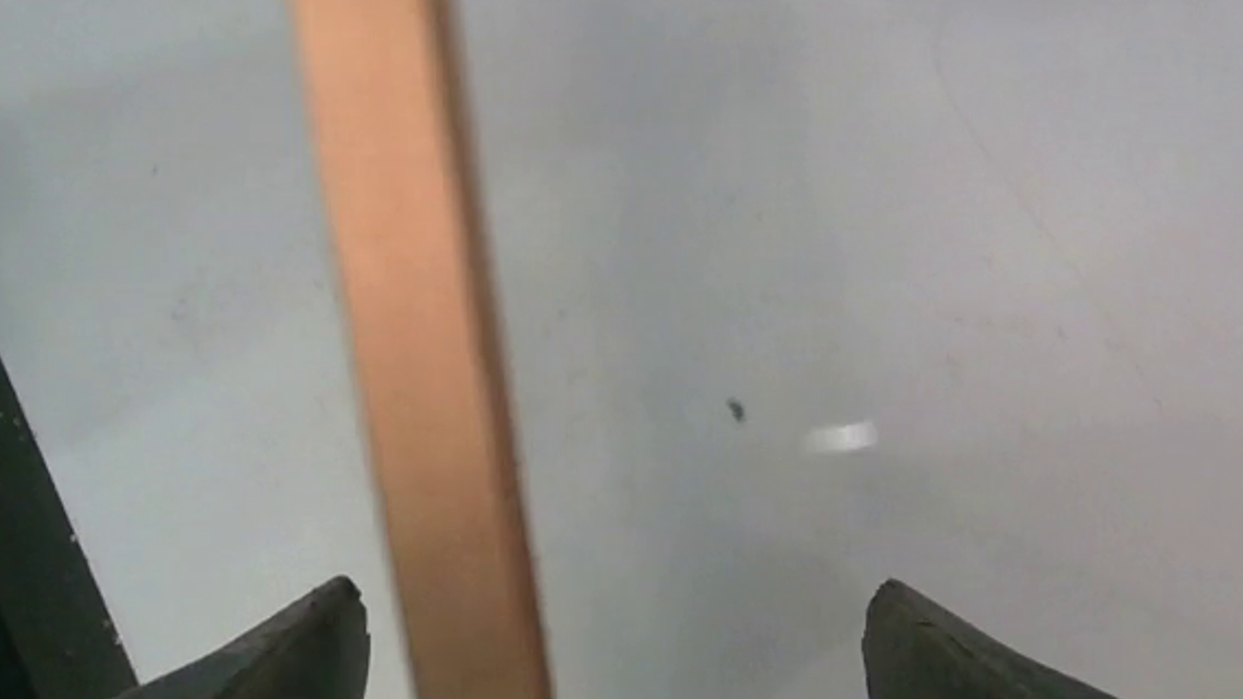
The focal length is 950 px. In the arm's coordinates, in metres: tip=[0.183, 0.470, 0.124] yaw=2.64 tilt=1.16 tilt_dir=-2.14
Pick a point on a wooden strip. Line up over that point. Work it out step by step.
Wooden strip: at (375, 33)
Going straight down, the gripper lands at: (560, 662)
Gap right in the image: about -0.034 m
Gap up in the image: about 0.053 m
Image right, in the arm's axes = (cos(yaw), sin(yaw)) = (cos(2.64), sin(2.64)) = (-0.877, 0.481)
Image up, in the arm's axes = (-sin(yaw), cos(yaw)) = (-0.481, -0.877)
Move = gap right * image right + gap up * image up = -0.034 * (-0.877, 0.481) + 0.053 * (-0.481, -0.877) = (0.004, -0.063) m
Target = tip + move = (0.183, 0.470) + (0.004, -0.063) = (0.187, 0.407) m
Distance to move = sqrt(0.004^2 + (-0.063)^2) = 0.063 m
Lined up before the move (within 0.02 m)? 0.063 >= 0.02, so no
